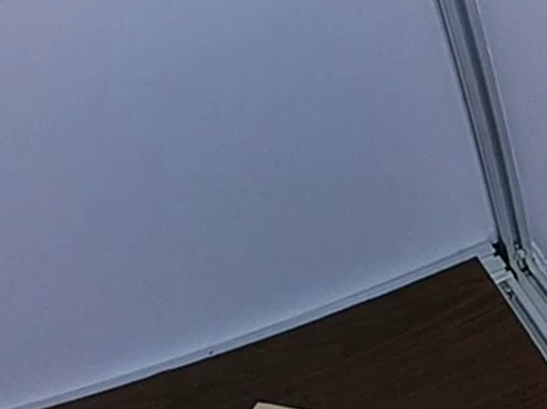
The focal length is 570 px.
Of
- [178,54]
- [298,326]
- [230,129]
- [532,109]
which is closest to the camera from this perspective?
[532,109]

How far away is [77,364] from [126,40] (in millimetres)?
387

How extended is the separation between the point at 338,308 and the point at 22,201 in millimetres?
349

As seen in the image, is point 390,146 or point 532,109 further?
point 390,146

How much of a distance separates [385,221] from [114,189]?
27.7 centimetres

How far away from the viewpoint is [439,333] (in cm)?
50.4

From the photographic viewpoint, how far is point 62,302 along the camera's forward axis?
1.991ft

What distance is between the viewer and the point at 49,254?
580 mm

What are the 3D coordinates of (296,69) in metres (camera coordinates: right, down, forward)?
(0.020, -0.123, 0.508)

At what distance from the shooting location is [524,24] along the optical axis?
373 millimetres

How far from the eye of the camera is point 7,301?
604mm

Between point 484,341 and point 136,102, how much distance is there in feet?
1.257

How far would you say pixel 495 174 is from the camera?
1.764 ft

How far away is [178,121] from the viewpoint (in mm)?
525

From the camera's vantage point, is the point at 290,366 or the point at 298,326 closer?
the point at 290,366

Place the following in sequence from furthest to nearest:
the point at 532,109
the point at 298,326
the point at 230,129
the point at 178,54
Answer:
the point at 298,326 → the point at 230,129 → the point at 178,54 → the point at 532,109

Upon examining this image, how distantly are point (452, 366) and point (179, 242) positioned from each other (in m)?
0.293

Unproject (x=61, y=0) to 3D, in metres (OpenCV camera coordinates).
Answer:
(-0.198, -0.180, 0.471)

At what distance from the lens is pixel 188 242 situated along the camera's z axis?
1.902ft

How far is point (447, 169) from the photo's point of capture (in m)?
0.557

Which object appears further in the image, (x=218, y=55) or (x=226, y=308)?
(x=226, y=308)

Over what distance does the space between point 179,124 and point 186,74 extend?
0.048 meters

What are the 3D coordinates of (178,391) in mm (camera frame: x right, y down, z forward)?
(-105, 198, 579)
